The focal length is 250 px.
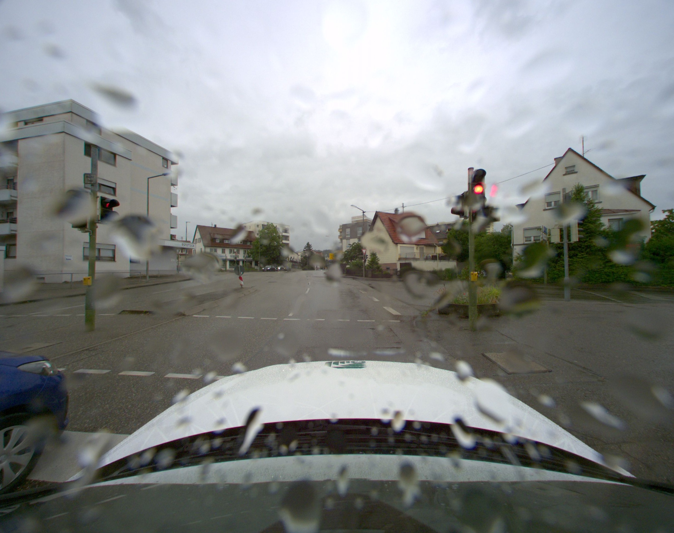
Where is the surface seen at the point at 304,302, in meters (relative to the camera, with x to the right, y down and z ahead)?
(-1.58, 1.53, 10.53)

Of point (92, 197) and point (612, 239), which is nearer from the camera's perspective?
point (92, 197)

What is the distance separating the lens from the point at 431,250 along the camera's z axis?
3559cm

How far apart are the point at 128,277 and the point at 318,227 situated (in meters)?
41.7

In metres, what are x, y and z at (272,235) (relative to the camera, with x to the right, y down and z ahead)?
(-20.00, -8.50, 73.29)

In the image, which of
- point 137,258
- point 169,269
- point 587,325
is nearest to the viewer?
point 587,325

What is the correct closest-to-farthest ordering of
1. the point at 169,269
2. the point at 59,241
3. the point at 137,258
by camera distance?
1. the point at 59,241
2. the point at 137,258
3. the point at 169,269

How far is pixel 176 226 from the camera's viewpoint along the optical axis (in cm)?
3241

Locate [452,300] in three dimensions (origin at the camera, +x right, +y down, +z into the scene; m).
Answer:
(3.12, 0.99, 7.11)

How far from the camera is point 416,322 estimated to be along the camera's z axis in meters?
6.60

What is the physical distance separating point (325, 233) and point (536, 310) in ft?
185

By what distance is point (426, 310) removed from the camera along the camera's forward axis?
27.1 feet

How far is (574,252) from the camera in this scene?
61.3 ft

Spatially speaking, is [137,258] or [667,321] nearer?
[667,321]

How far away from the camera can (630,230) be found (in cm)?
1870

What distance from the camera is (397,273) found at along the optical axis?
107 feet

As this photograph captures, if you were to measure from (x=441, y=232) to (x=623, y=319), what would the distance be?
171ft

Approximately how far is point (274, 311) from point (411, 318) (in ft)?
14.3

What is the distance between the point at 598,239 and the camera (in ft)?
58.9

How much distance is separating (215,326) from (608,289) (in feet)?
74.3

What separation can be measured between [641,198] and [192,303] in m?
29.3

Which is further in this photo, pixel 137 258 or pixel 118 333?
pixel 137 258

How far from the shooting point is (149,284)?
1803 centimetres
